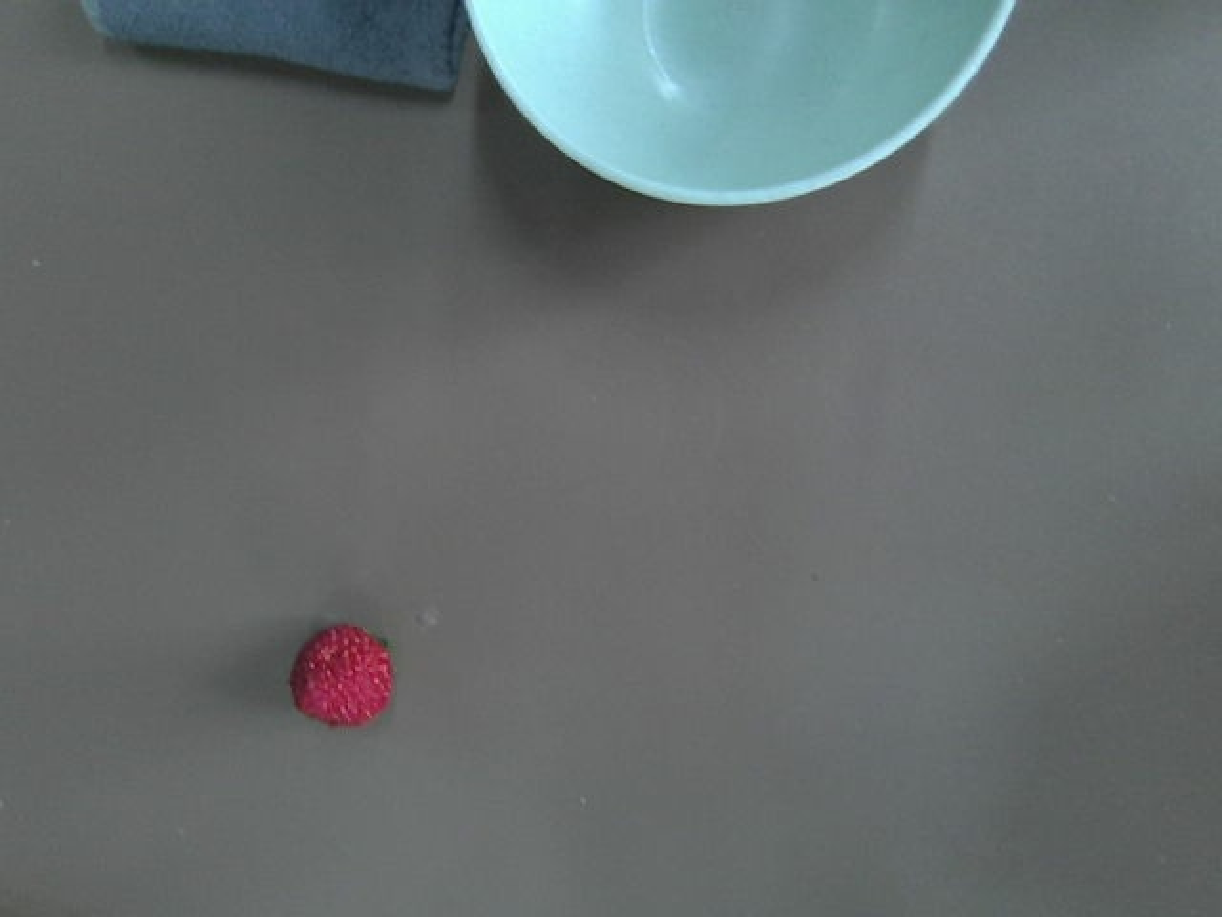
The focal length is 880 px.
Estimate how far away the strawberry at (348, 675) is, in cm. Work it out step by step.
Actual span: about 3.0 cm
Edge pixels: (291, 675), (392, 675)
Apparent span = 392 - 291 = 101 px
Distance from the camera = focal length * actual span / apparent span = 880 * 3.0 / 101 = 26.1 cm
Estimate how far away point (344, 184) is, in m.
0.283
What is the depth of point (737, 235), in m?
0.265
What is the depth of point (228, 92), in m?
0.286
